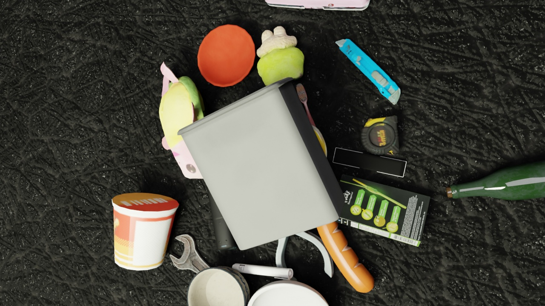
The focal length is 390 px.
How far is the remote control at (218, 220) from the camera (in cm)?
76.8
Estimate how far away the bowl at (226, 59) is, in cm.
77.0
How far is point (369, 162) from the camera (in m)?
0.68
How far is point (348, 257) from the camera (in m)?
0.66
